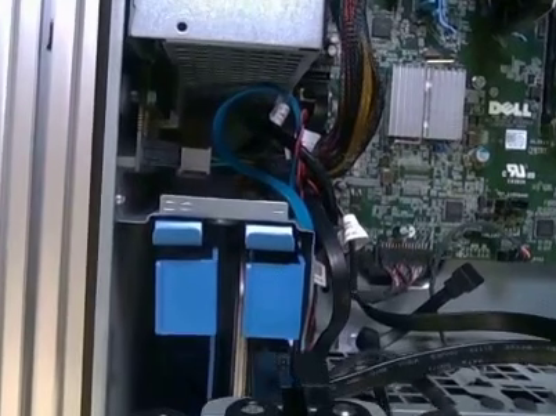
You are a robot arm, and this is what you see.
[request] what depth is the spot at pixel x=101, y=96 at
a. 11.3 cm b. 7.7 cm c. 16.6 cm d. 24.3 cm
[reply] c
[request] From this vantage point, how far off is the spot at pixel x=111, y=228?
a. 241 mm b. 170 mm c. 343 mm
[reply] b
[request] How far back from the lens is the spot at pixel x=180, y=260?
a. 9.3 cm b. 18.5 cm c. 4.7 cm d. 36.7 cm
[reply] b
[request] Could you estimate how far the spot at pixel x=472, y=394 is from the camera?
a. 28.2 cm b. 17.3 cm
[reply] a
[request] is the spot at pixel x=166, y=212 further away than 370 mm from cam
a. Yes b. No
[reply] b
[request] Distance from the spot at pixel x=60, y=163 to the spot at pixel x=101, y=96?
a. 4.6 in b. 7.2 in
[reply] b
